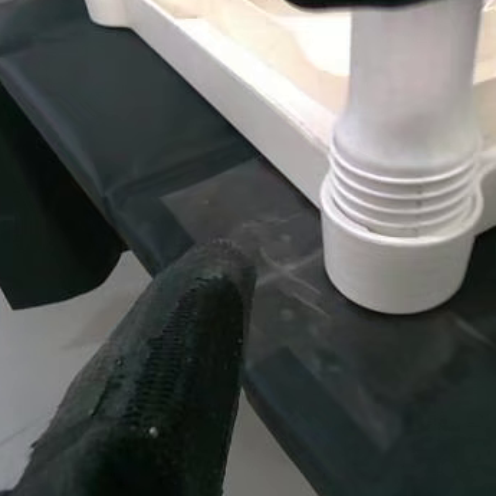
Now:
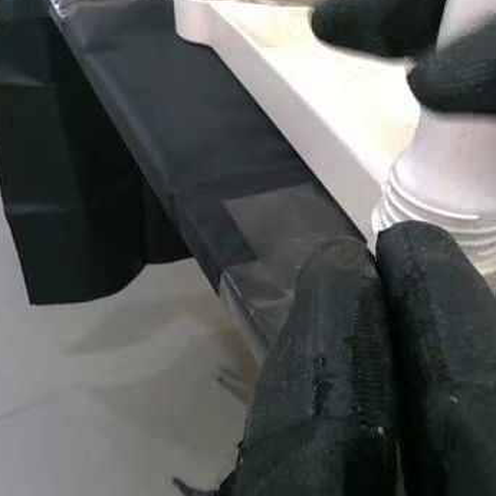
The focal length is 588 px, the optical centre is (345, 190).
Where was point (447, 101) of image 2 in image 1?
moved
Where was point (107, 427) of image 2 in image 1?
hidden
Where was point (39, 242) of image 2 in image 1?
[8, 258]
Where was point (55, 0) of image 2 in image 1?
out of view
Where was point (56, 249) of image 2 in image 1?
[28, 262]
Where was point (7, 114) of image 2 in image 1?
out of view
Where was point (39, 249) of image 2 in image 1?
[10, 265]
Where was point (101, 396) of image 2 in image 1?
hidden
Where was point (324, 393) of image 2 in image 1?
on the gripper
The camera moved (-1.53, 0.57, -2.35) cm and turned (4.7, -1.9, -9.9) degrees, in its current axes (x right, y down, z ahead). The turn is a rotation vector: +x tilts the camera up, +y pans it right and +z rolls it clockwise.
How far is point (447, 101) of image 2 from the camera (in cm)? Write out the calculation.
Match in image 1: it moved, so can't triangulate
Depth ≈ 15.4 cm
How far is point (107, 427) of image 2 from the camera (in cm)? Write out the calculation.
Match in image 1: hidden, so can't triangulate
Depth ≈ 87.0 cm
